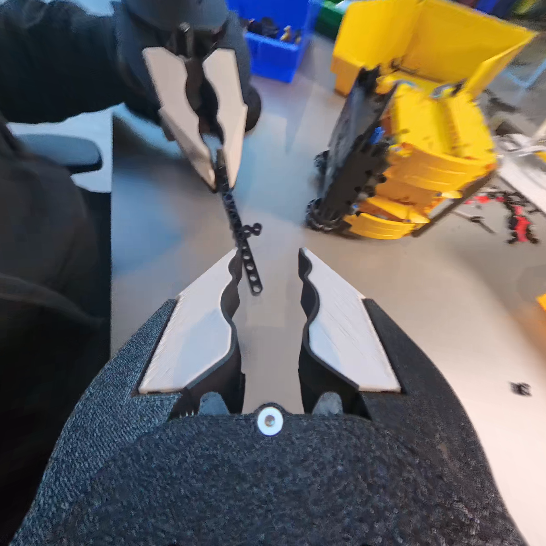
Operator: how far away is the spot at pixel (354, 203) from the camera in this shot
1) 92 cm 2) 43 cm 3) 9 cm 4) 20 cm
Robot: 4
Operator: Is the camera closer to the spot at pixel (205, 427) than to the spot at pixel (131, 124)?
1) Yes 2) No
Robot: 1
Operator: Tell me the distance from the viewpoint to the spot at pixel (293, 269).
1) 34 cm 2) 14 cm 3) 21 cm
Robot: 3
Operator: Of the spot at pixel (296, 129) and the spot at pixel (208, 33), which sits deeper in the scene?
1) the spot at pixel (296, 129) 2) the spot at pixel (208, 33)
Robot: 1
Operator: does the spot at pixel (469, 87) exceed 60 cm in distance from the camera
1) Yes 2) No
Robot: 2
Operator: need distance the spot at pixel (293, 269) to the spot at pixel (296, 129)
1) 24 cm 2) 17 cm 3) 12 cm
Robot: 1
